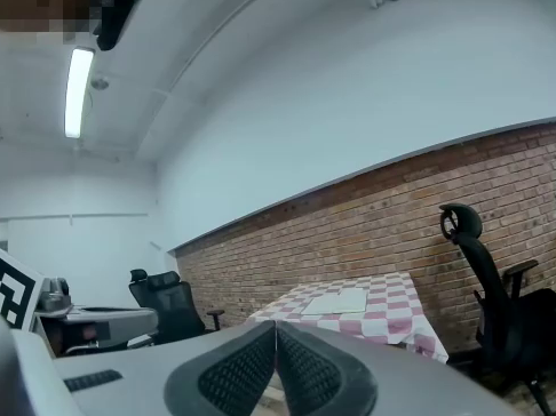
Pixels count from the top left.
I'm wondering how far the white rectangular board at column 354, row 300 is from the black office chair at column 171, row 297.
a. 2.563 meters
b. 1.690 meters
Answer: b. 1.690 meters
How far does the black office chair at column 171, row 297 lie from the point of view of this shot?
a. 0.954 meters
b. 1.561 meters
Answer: b. 1.561 meters
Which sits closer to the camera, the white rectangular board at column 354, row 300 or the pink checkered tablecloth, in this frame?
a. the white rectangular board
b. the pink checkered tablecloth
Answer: b. the pink checkered tablecloth
